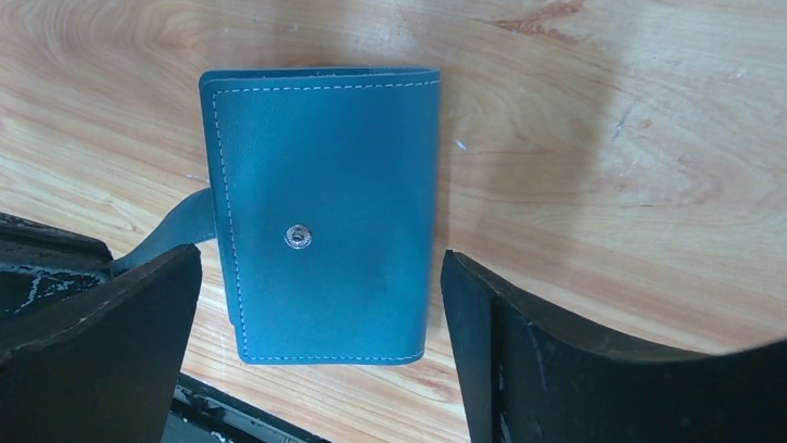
The forward distance from the fingertips along the tool axis to the blue card holder at pixel <314, 209> is 1.3 cm.
